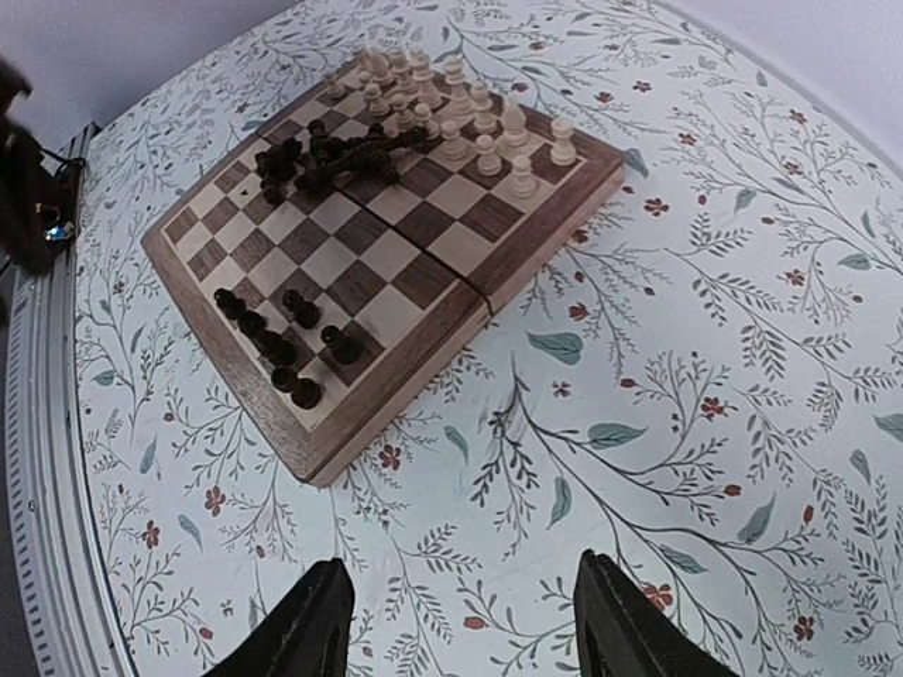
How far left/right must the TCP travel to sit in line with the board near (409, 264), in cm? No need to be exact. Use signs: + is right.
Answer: -3
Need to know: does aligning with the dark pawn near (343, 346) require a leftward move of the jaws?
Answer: Yes.
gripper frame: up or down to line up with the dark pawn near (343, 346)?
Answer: down
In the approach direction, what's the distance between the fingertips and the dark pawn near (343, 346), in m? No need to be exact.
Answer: 0.17
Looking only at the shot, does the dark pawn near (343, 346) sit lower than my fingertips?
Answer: No.
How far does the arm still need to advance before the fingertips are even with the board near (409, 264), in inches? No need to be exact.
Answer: 8
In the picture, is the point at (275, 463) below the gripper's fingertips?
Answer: No.
